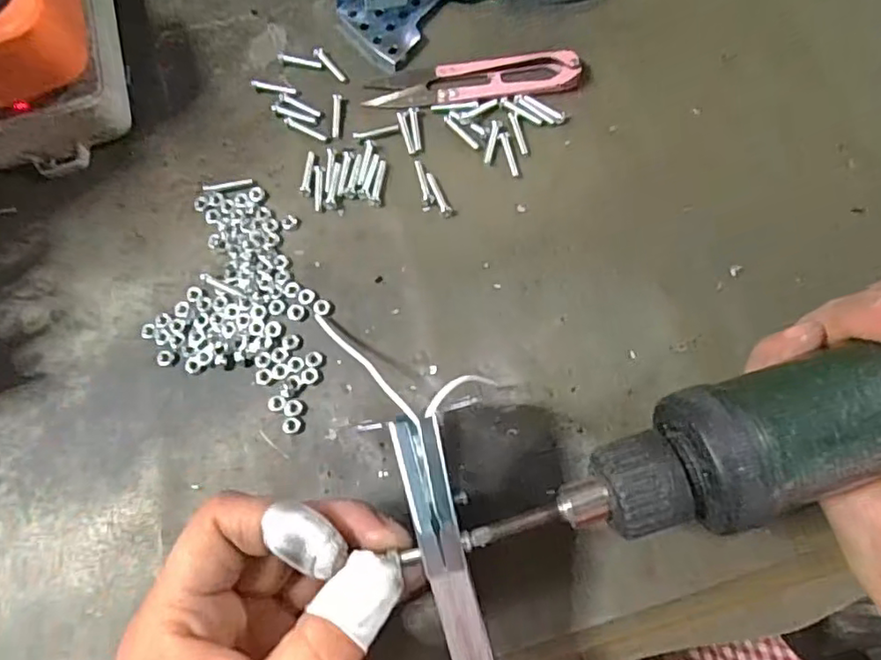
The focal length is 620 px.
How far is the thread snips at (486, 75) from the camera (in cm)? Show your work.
Edges: (366, 88), (584, 65)
Physical size ≈ 10.5 cm
Size in the image = sqrt((584 - 366)^2 + (88 - 65)^2) = 219 px
Depth = focal length * physical size / size in the image = 620 * 10.5 / 219 = 29.7 cm
